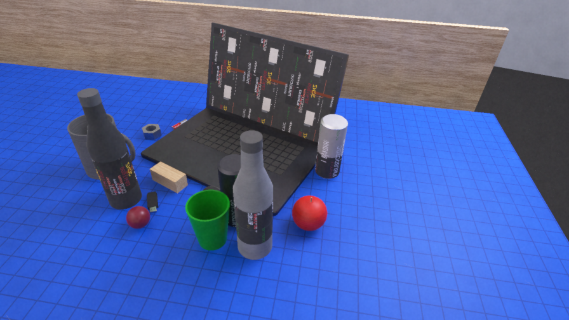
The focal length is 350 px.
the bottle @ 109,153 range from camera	585 millimetres
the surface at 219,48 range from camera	860 millimetres
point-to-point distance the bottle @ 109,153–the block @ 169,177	134 millimetres
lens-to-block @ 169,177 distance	694 millimetres
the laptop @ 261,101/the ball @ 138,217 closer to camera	the ball
